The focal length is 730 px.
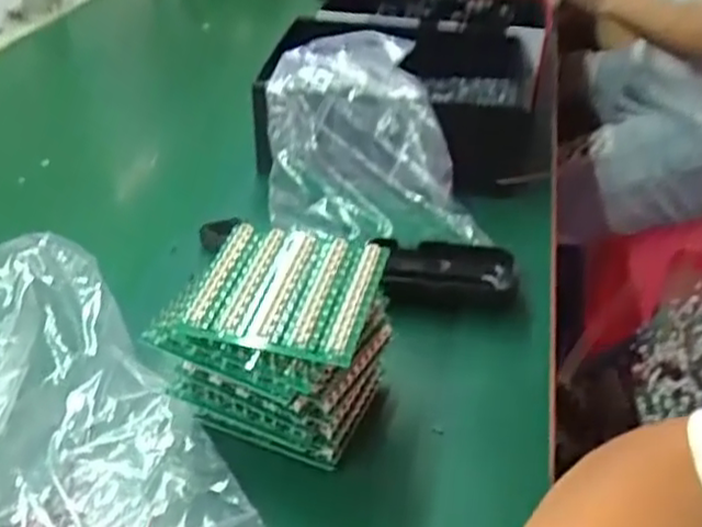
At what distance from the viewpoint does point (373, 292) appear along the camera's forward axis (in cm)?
37.9

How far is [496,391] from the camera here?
484 mm

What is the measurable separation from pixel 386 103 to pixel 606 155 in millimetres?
622

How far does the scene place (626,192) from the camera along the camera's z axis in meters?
1.111

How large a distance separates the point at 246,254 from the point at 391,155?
23.0 cm

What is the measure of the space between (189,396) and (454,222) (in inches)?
10.00

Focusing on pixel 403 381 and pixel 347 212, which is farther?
pixel 347 212

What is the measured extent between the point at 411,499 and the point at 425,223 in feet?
0.713

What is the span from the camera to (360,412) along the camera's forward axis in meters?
0.425

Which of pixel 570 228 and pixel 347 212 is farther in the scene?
pixel 570 228

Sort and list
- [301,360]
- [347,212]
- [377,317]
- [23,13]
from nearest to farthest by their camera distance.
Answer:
[301,360] → [377,317] → [347,212] → [23,13]

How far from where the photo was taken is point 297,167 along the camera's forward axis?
59.9 centimetres

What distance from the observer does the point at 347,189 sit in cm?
58.6

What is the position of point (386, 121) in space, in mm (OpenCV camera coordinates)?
(29, -114, 590)

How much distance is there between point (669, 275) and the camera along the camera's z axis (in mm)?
1254

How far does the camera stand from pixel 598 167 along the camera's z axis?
1.109 meters

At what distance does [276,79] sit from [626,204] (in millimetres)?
704

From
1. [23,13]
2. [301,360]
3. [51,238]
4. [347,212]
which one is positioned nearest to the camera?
[301,360]

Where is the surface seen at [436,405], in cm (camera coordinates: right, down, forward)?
(5.3, 8.9, 46.1)

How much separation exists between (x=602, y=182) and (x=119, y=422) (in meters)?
0.880

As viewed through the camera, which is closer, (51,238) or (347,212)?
(51,238)

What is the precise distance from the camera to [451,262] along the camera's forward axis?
54.6 cm

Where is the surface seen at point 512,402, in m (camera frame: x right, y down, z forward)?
(0.109, 0.093, 0.495)
